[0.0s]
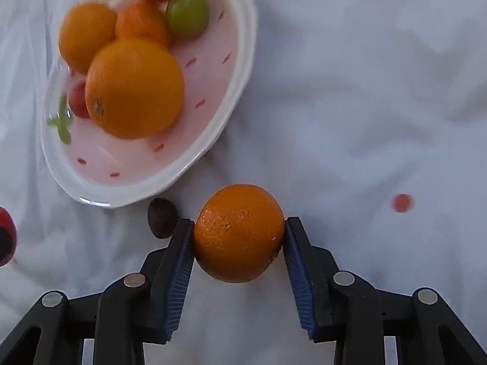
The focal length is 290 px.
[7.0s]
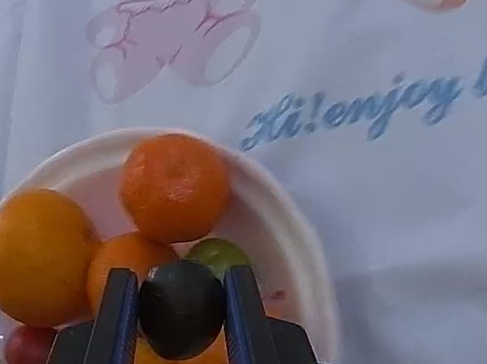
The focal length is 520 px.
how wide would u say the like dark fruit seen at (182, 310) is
About 2.3 cm.
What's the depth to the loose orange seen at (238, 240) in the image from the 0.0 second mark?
About 10.3 cm.
